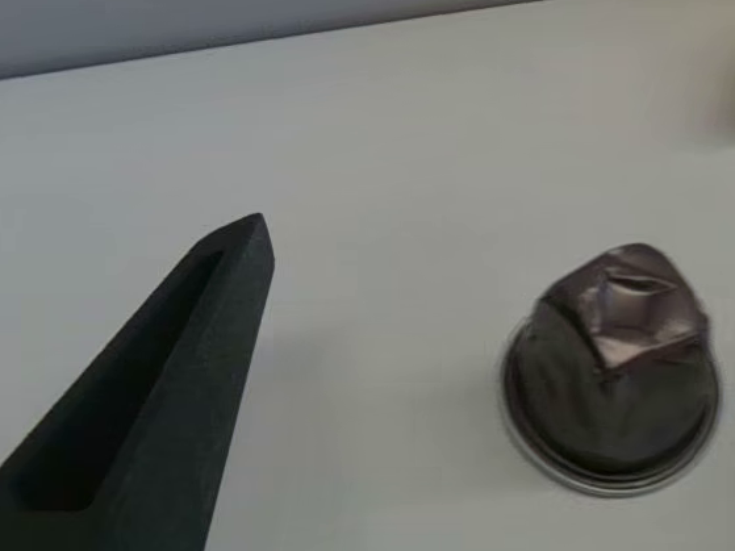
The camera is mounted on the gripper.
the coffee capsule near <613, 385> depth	11.0cm
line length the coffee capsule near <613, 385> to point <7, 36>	15.5cm
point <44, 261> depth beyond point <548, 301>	5.9cm
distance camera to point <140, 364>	9.6cm
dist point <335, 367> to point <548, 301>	4.9cm
